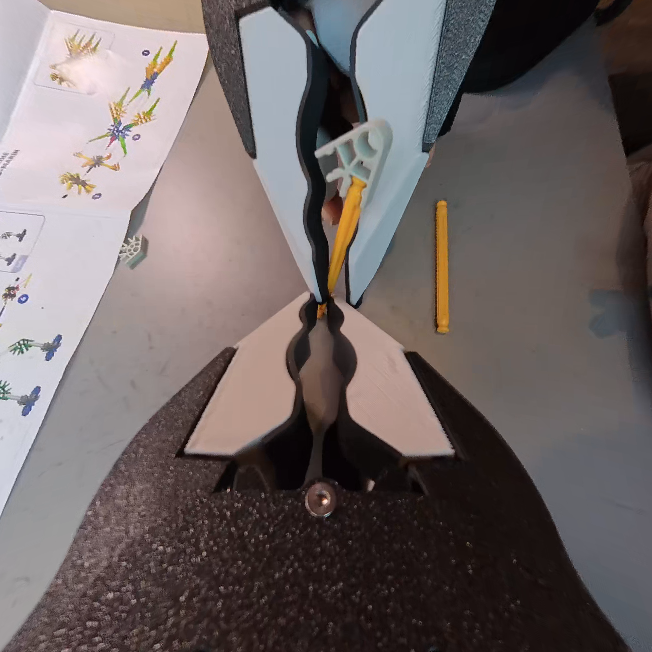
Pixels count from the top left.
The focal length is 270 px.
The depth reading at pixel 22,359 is 16 cm.
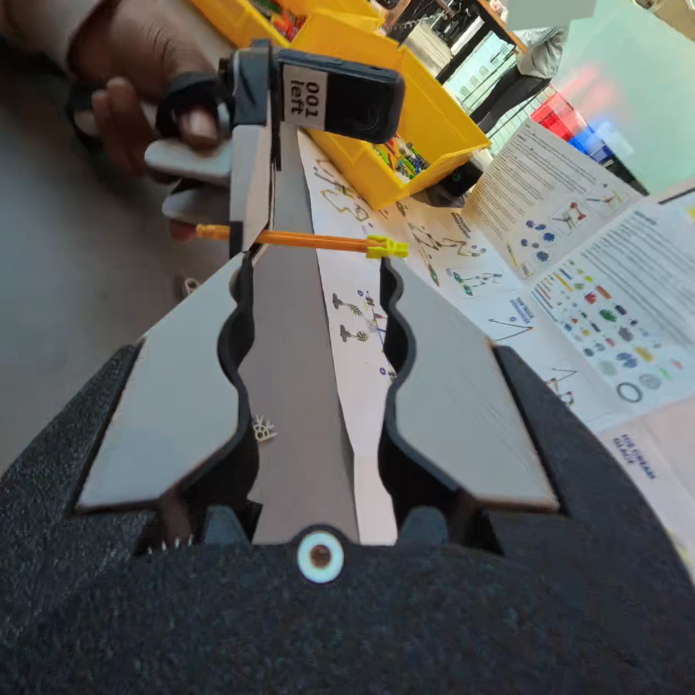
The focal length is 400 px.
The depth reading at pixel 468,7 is 273 cm.
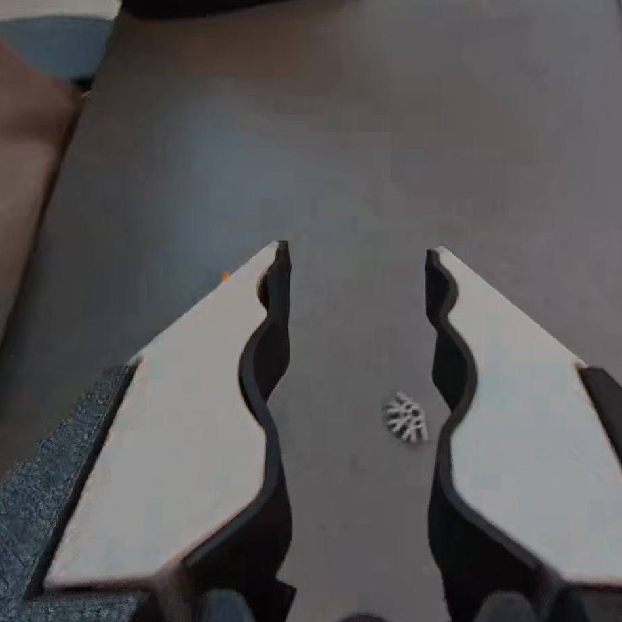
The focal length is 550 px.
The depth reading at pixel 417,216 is 27 cm.
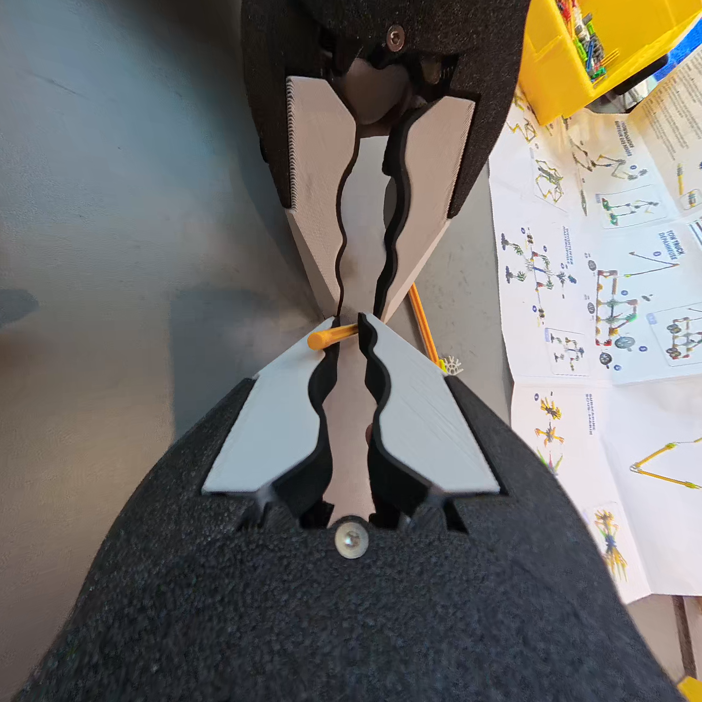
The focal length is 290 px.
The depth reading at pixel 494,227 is 26 cm.
